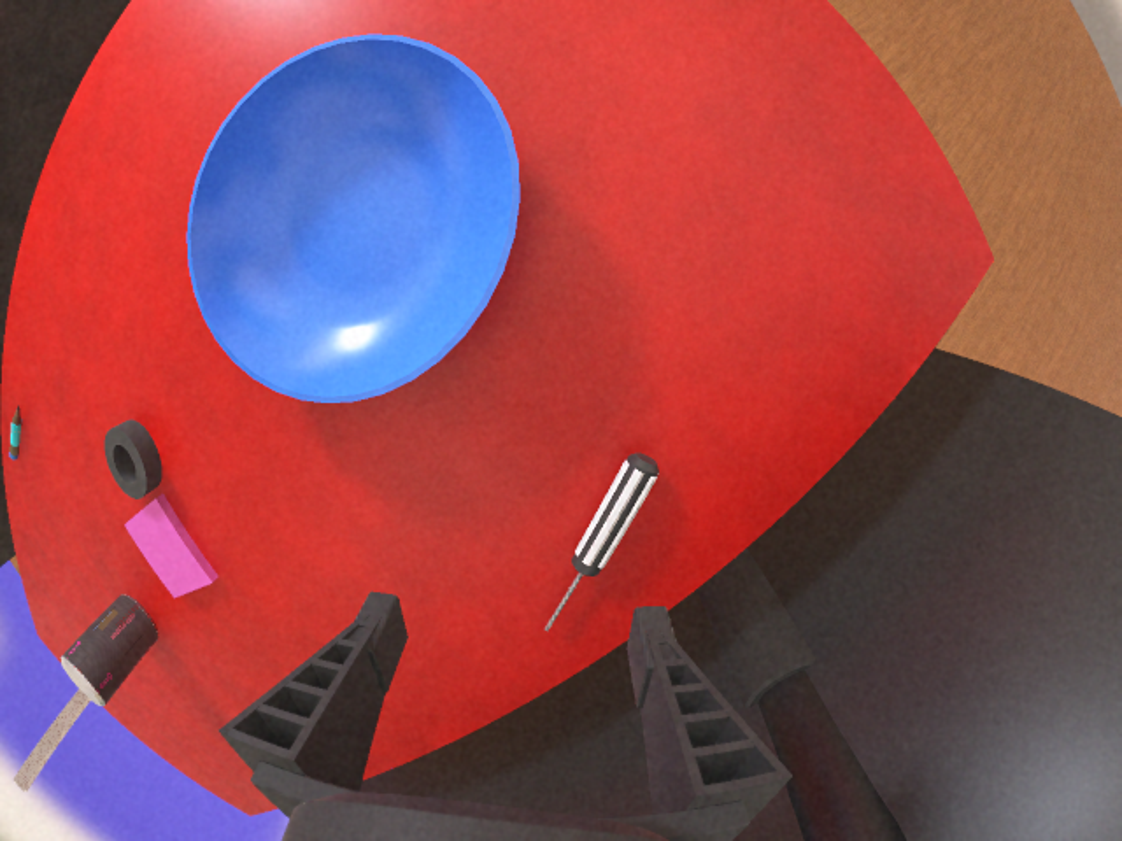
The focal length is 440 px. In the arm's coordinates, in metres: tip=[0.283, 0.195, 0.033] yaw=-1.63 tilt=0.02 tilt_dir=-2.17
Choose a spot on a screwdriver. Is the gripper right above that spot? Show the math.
Screwdriver: at (612, 519)
Where the gripper would land: (531, 456)
Gap right in the picture ≈ 0.044 m
Gap up in the picture ≈ -0.026 m
Picture right, in the arm's axes = (cos(yaw), sin(yaw)) = (cos(-1.63), sin(-1.63)) = (-0.059, -0.998)
Picture up, in the arm's axes = (-sin(yaw), cos(yaw)) = (0.998, -0.059)
Move = gap right · picture right + gap up · picture up = 0.044 · (-0.059, -0.998) + (-0.026) · (0.998, -0.059) = (-0.029, -0.042) m
Target = tip + move = (0.283, 0.195) + (-0.029, -0.042) = (0.254, 0.153) m
Length of the move = √((-0.029)² + (-0.042)²) = 0.051 m
Lined up (within 0.02 m)? 0.051 ≥ 0.02, so no
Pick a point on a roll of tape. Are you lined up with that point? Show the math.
Roll of tape: at (142, 458)
Where the gripper would land: (531, 456)
Gap right in the picture ≈ -0.285 m
Gap up in the picture ≈ -0.009 m
Picture right, in the arm's axes = (cos(yaw), sin(yaw)) = (cos(-1.63), sin(-1.63)) = (-0.059, -0.998)
Picture up, in the arm's axes = (-sin(yaw), cos(yaw)) = (0.998, -0.059)
Move = gap right · picture right + gap up · picture up = -0.285 · (-0.059, -0.998) + (-0.009) · (0.998, -0.059) = (0.008, 0.285) m
Target = tip + move = (0.283, 0.195) + (0.008, 0.285) = (0.291, 0.480) m
Length of the move = √(0.008² + 0.285²) = 0.285 m
Lined up (within 0.02 m)? 0.285 ≥ 0.02, so no
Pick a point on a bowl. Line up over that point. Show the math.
Bowl: at (353, 218)
Where the gripper would land: (531, 456)
Gap right in the picture ≈ -0.092 m
Gap up in the picture ≈ 0.127 m
Picture right, in the arm's axes = (cos(yaw), sin(yaw)) = (cos(-1.63), sin(-1.63)) = (-0.059, -0.998)
Picture up, in the arm's axes = (-sin(yaw), cos(yaw)) = (0.998, -0.059)
Move = gap right · picture right + gap up · picture up = -0.092 · (-0.059, -0.998) + 0.127 · (0.998, -0.059) = (0.132, 0.084) m
Target = tip + move = (0.283, 0.195) + (0.132, 0.084) = (0.415, 0.279) m
Length of the move = √(0.132² + 0.084²) = 0.156 m
Already lined up (within 0.02 m)? 0.156 ≥ 0.02, so no
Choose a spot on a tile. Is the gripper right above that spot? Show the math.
Tile: at (169, 549)
Where the gripper would land: (531, 456)
Gap right in the picture ≈ -0.303 m
Gap up in the picture ≈ -0.095 m
Picture right, in the arm's axes = (cos(yaw), sin(yaw)) = (cos(-1.63), sin(-1.63)) = (-0.059, -0.998)
Picture up, in the arm's axes = (-sin(yaw), cos(yaw)) = (0.998, -0.059)
Move = gap right · picture right + gap up · picture up = -0.303 · (-0.059, -0.998) + (-0.095) · (0.998, -0.059) = (-0.077, 0.308) m
Target = tip + move = (0.283, 0.195) + (-0.077, 0.308) = (0.206, 0.503) m
Length of the move = √((-0.077)² + 0.308²) = 0.317 m
Lined up (within 0.02 m)? 0.317 ≥ 0.02, so no
